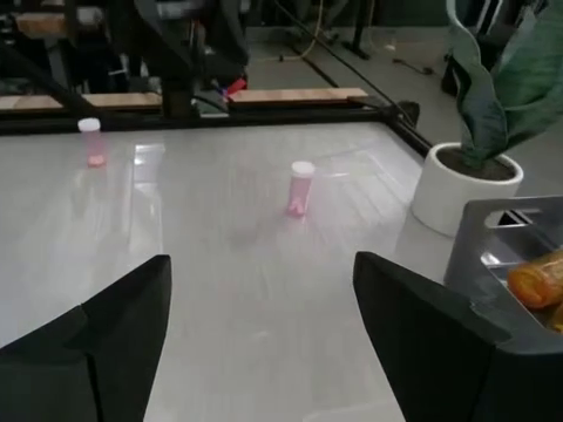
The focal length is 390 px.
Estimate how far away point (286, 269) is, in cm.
37.8
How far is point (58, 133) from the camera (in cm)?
60.8
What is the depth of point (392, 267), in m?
0.10
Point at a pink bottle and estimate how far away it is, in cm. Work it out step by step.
Position in the image: (303, 169)
Opposite edges: (297, 217), (304, 161)
Size in pixels = √((304 - 297)² + (217 - 161)²) = 56 px
Real size ≈ 6.7 cm
Depth = focal length × real size / size in pixels = 390 × 6.7 / 56 = 46.7 cm
